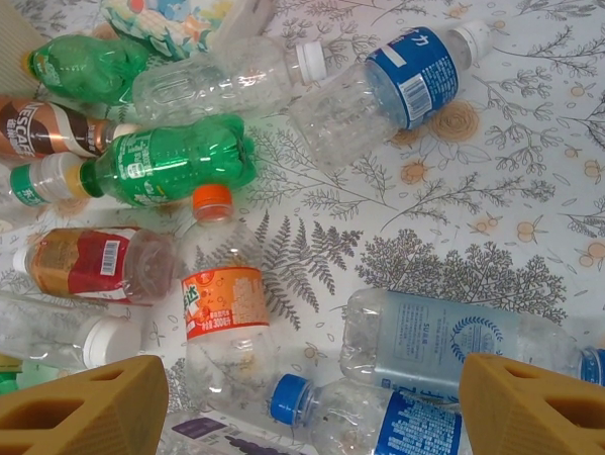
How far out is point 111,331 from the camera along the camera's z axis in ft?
0.926

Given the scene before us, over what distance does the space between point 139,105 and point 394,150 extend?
21.7 centimetres

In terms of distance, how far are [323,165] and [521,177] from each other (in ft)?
0.496

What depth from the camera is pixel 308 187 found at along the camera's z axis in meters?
0.336

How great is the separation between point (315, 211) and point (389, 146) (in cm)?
8.3

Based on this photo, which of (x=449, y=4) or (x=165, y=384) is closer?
(x=165, y=384)

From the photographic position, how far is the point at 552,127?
11.95 inches

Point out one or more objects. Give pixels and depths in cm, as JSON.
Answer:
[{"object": "red-labelled bottle", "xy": [93, 261], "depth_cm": 29.1}, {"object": "orange-labelled bottle", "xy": [221, 292], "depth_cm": 26.3}, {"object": "big green bottle", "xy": [158, 159], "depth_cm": 30.7}, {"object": "pale-labelled bottle", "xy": [446, 341], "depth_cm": 22.7}, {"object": "blue-capped bottle", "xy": [365, 423], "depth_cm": 22.5}, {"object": "blue-wrapped bottle", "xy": [410, 85], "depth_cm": 27.8}]

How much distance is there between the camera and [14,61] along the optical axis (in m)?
0.416

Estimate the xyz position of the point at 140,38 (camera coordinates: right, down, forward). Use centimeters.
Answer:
(-15.8, -18.5, 39.1)

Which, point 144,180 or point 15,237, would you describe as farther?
point 15,237

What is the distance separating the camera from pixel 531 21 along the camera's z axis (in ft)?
1.100

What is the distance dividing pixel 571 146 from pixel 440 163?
97mm

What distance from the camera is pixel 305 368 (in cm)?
29.2

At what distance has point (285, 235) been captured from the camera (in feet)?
1.075

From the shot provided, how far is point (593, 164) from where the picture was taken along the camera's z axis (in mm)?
289

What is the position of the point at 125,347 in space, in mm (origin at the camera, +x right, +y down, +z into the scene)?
(-130, 88, 294)

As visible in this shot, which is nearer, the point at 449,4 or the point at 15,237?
the point at 449,4
